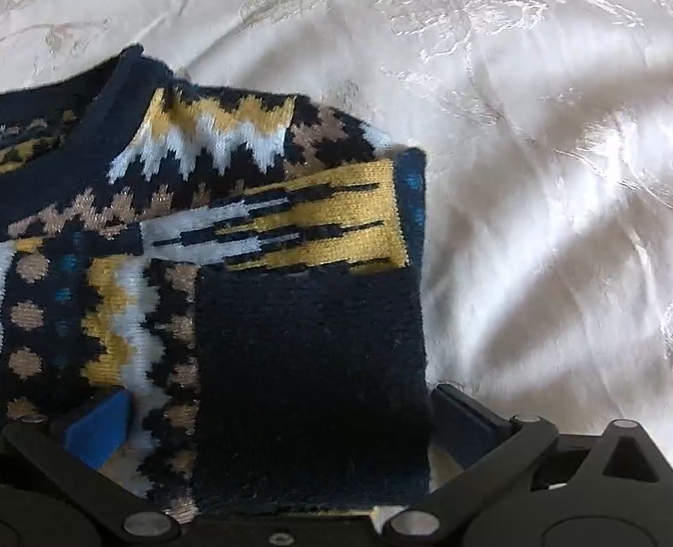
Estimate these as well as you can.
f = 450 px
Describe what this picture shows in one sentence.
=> A gripper's two black jaws are on either side of a folded, patterned knit sweater in navy, yellow, pale blue and brown, lying on pale, shiny fabric.
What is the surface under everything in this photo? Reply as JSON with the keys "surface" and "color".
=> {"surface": "shiny embroidered fabric", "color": "white"}
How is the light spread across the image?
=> The light is uneven, with bright patches and soft shadows.
Camera distance of the white embroidered bedspread near <551, 161>? Measure in millimeters. Digits only.
=> 167
which one is more distant the point at <56, 96> or the point near <309, 374>
=> point at <56, 96>
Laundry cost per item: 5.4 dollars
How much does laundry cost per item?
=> Laundry costs 5.4 dollars per item.
